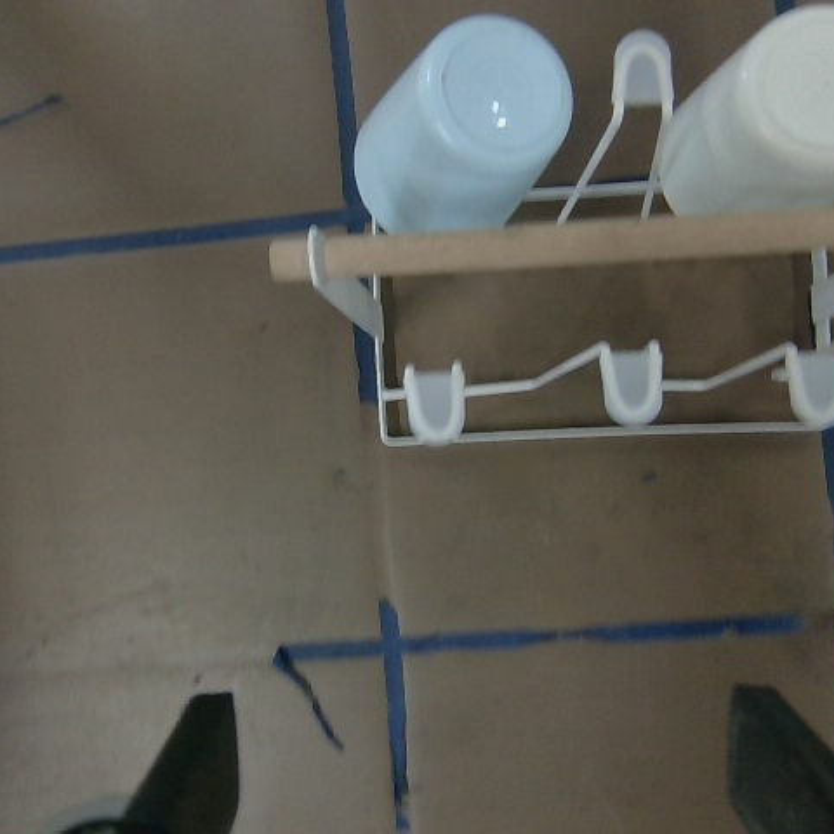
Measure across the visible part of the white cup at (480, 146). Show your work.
True size ≈ 6.2 cm
Edge pixels: (398, 80), (530, 186)
Size in pixels = sqrt((530 - 398)^2 + (186 - 80)^2) = 169 px
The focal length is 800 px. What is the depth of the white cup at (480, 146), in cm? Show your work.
Distance from the camera = focal length * true size / size in pixels = 800 * 6.2 / 169 = 29.3 cm
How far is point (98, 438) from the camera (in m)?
0.453
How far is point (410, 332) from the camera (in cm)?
43.5
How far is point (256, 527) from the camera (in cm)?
44.3
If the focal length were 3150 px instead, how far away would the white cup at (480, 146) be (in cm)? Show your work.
Distance from the camera = focal length * true size / size in pixels = 3150 * 6.2 / 169 = 115.6 cm
